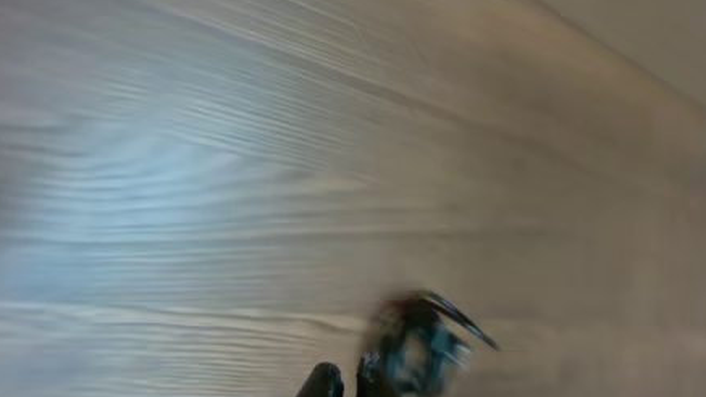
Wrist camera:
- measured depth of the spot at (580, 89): 0.665m
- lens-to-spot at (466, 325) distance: 0.562m
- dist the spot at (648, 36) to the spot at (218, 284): 0.600m
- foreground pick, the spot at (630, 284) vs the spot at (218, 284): The spot at (218, 284)
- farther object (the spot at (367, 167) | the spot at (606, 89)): The spot at (606, 89)
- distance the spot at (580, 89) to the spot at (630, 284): 0.302m
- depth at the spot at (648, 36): 0.653m
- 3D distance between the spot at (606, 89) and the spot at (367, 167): 0.410m
